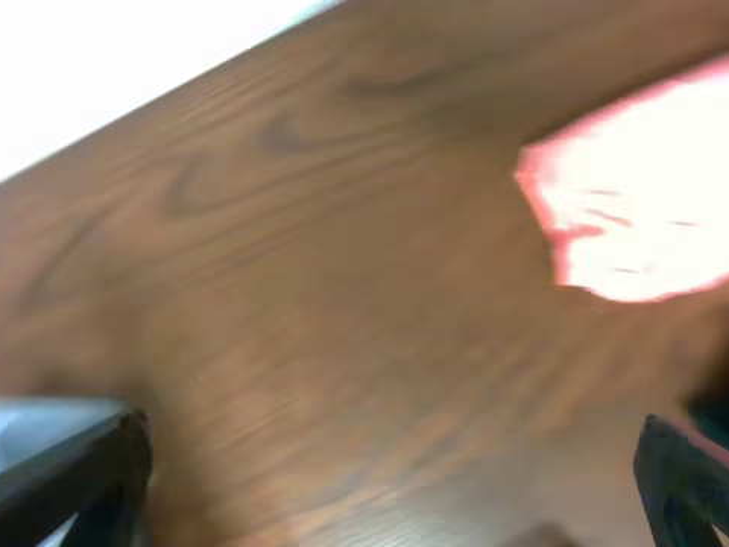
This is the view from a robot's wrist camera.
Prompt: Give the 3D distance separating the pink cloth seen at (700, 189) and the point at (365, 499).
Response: 28.9 centimeters

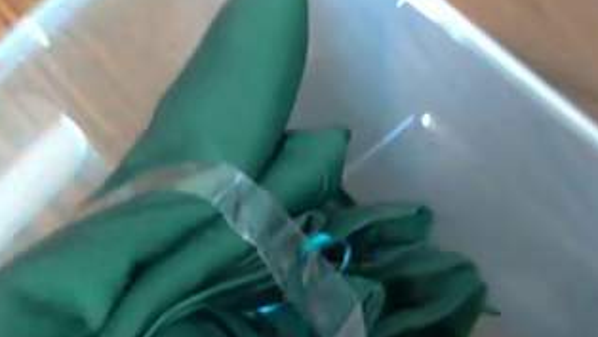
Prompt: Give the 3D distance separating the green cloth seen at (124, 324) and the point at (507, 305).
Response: 19.9 centimeters

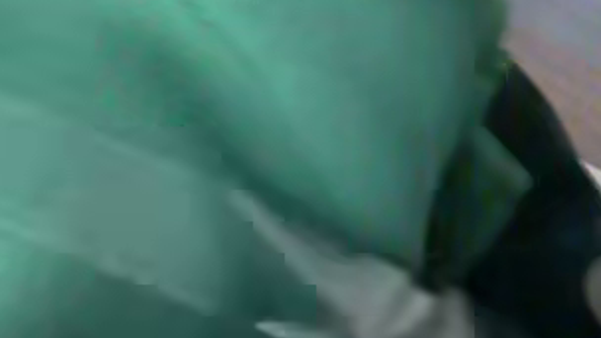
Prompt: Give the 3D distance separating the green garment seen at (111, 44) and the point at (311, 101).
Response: 5.9 centimeters

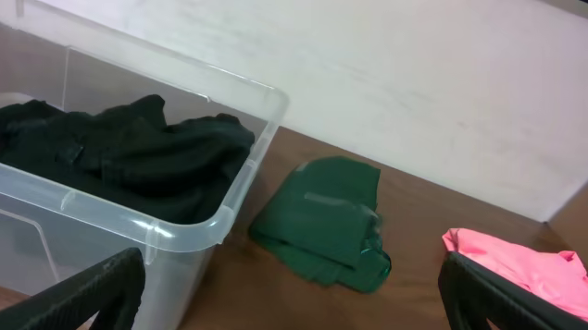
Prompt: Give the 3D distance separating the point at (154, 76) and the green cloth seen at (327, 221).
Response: 29.1 centimeters

